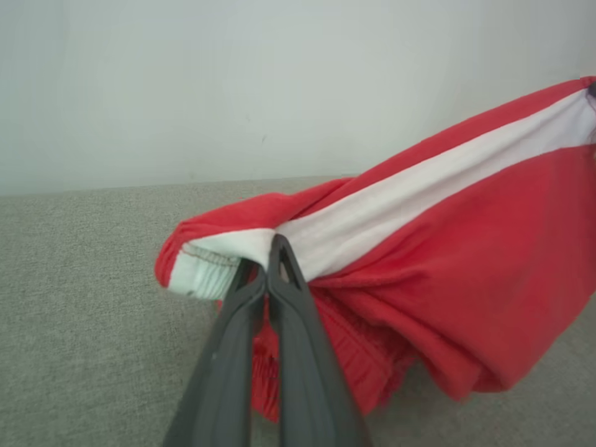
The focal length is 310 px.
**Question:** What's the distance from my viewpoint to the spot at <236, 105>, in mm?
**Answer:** Depth: 435 millimetres.

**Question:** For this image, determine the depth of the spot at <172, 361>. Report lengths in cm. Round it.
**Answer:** Somewhere near 15 centimetres.

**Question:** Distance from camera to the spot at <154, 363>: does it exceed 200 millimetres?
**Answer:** Nope.

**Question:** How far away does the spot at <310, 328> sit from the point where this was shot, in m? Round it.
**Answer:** Estimated at 0.07 metres.

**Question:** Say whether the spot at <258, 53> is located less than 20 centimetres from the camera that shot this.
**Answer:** Nope.

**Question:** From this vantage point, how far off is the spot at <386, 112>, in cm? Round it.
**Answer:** Depth: 58 centimetres.

